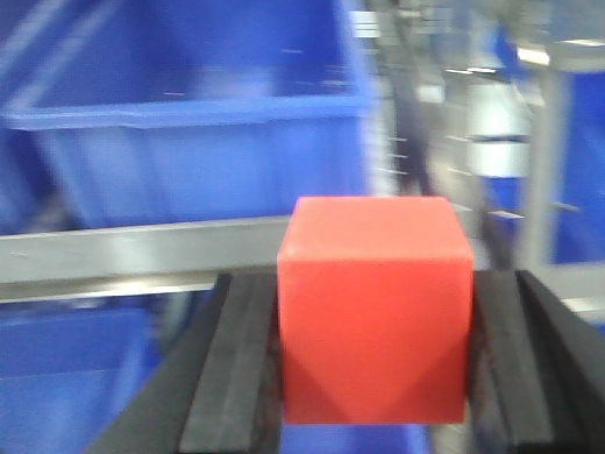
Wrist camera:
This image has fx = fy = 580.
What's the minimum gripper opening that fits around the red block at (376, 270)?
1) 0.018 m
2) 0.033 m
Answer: 2
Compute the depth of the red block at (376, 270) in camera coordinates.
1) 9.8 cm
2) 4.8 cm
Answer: 1
